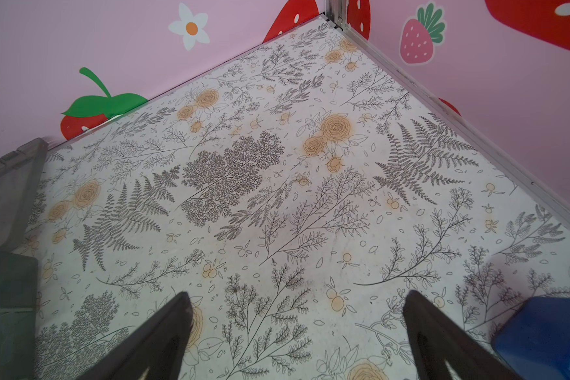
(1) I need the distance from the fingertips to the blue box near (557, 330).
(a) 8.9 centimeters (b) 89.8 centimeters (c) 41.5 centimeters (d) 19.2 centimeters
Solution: (d) 19.2 centimeters
